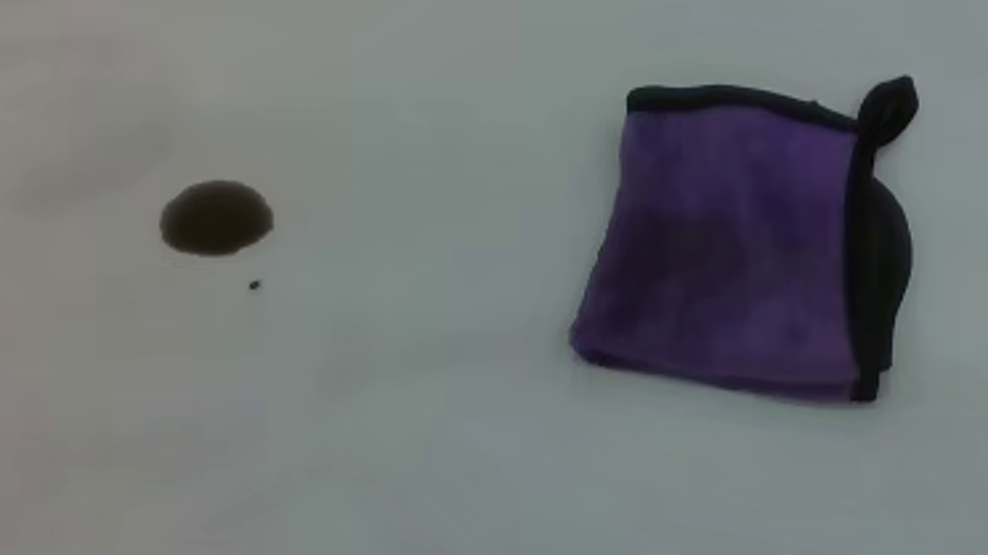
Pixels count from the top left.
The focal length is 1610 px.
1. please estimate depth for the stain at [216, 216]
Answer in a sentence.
The stain at [216, 216] appears at a camera distance of 23.5 inches.
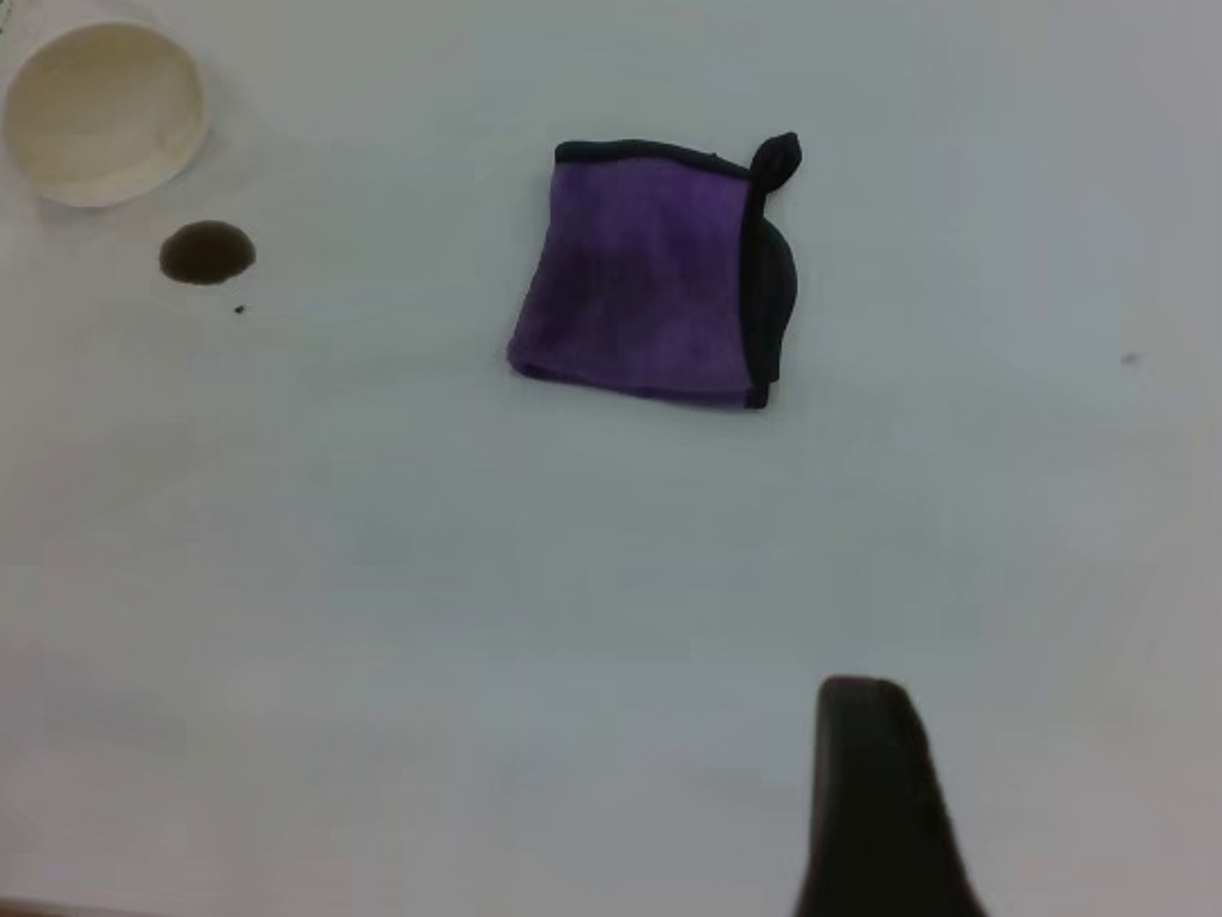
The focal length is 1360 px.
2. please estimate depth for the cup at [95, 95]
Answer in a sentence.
The cup at [95, 95] appears at a camera distance of 24.3 inches.
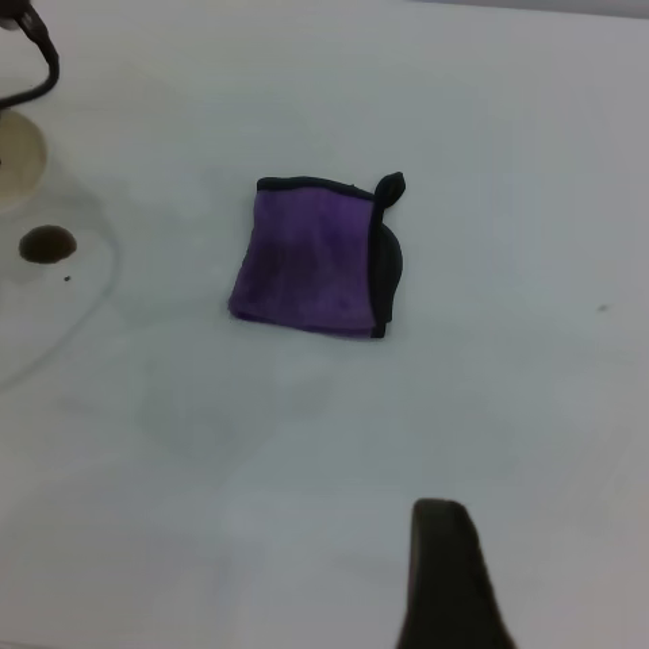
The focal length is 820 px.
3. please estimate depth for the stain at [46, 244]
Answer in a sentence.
The stain at [46, 244] appears at a camera distance of 23.4 inches.
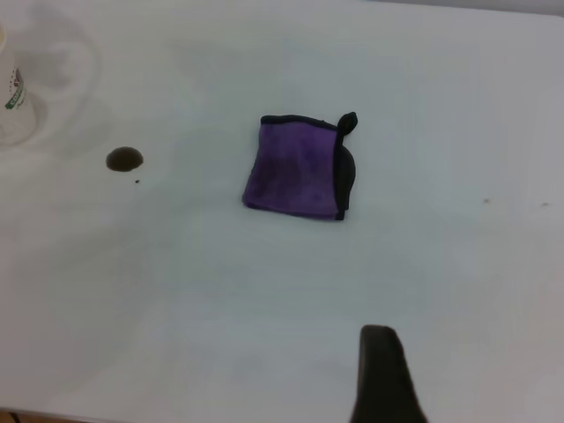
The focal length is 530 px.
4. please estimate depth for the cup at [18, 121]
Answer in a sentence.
The cup at [18, 121] appears at a camera distance of 23.5 inches.
